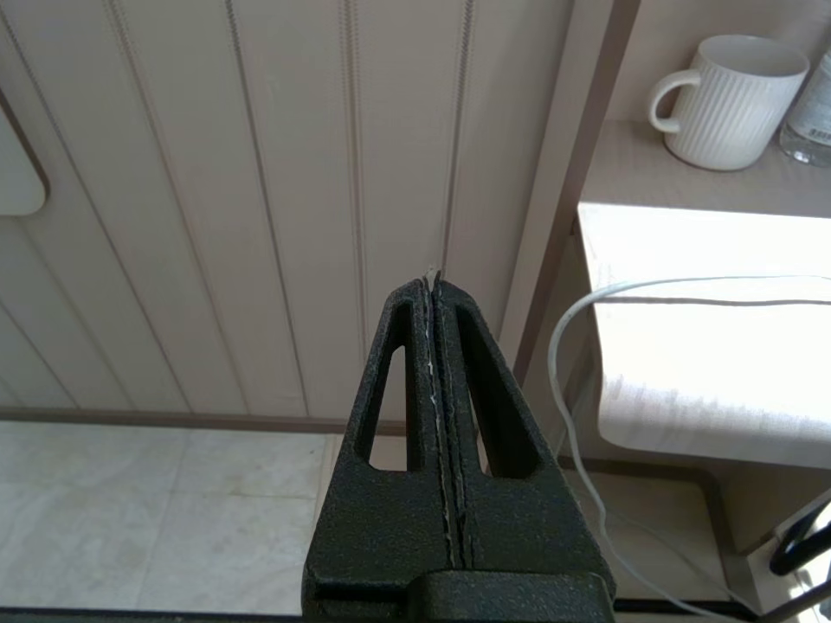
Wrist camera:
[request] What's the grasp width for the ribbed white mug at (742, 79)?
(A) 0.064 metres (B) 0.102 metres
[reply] B
